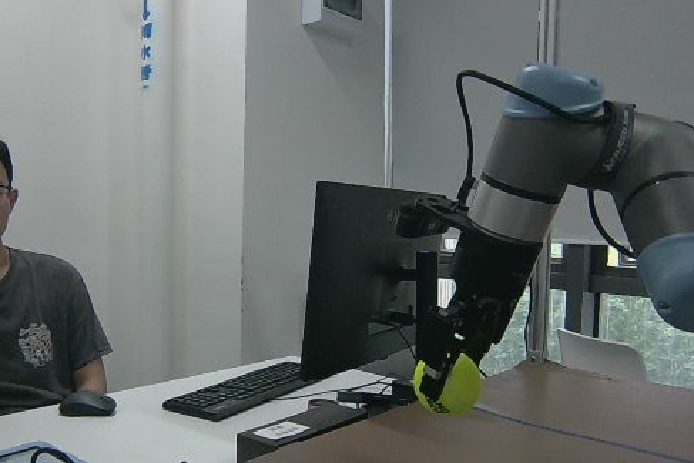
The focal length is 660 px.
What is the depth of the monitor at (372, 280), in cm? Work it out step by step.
True span ≈ 32.1 cm
Opposite edges: (364, 368), (381, 188)
Span in pixels = √((381 − 364)² + (368 − 188)²) = 181 px
Depth = focal length × true span ÷ span in pixels = 660 × 32.1 ÷ 181 = 117.0 cm
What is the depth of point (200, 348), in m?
2.532
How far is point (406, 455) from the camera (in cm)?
81.7
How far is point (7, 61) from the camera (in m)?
2.294
